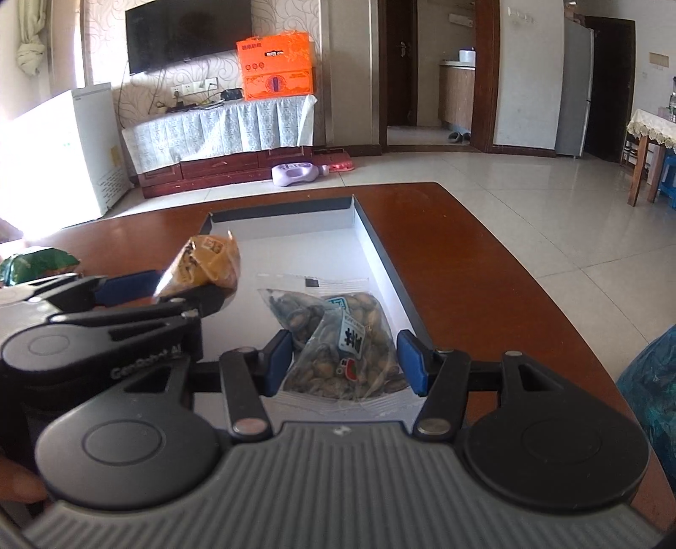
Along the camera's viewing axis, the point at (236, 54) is 6 feet out.
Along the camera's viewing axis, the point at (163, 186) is 6 feet out.
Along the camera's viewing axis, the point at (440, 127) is 11 feet out.
